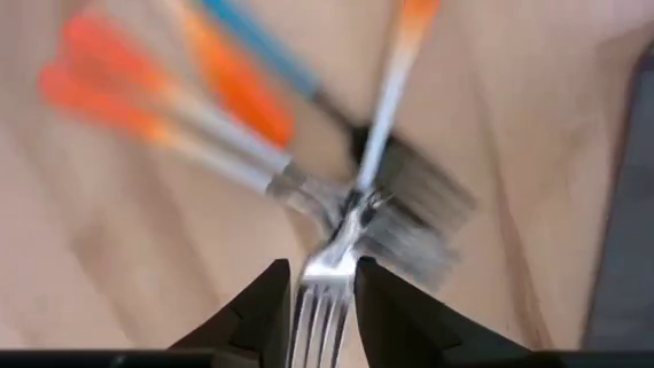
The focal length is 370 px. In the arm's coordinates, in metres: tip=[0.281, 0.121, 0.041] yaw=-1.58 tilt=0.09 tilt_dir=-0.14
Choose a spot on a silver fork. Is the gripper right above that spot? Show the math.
Silver fork: at (331, 265)
Spot straight below the gripper: (315, 220)
Gap right in the picture ≈ 0.007 m
Gap up in the picture ≈ -0.021 m
Picture right, in the arm's axes = (cos(yaw), sin(yaw)) = (cos(-1.58), sin(-1.58)) = (-0.009, -1.000)
Picture up, in the arm's axes = (-sin(yaw), cos(yaw)) = (1.000, -0.009)
Move = gap right × picture right + gap up × picture up = 0.007 × (-0.009, -1.000) + (-0.021) × (1.000, -0.009) = (-0.021, -0.007) m
Goal = tip + move = (0.281, 0.121) + (-0.021, -0.007) = (0.260, 0.114) m
Length of the move = √((-0.021)² + (-0.007)²) = 0.022 m
Lined up (within 0.02 m)? 0.022 ≥ 0.02, so no
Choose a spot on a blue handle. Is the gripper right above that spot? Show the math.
Blue handle: at (254, 39)
Spot straight below the gripper: (315, 220)
Gap right in the picture ≈ -0.025 m
Gap up in the picture ≈ 0.071 m
Picture right, in the arm's axes = (cos(yaw), sin(yaw)) = (cos(-1.58), sin(-1.58)) = (-0.009, -1.000)
Picture up, in the arm's axes = (-sin(yaw), cos(yaw)) = (1.000, -0.009)
Move = gap right × picture right + gap up × picture up = -0.025 × (-0.009, -1.000) + 0.071 × (1.000, -0.009) = (0.071, 0.024) m
Goal = tip + move = (0.281, 0.121) + (0.071, 0.024) = (0.352, 0.145) m
Length of the move = √(0.071² + 0.024²) = 0.075 m
Lined up (within 0.02 m)? 0.075 ≥ 0.02, so no
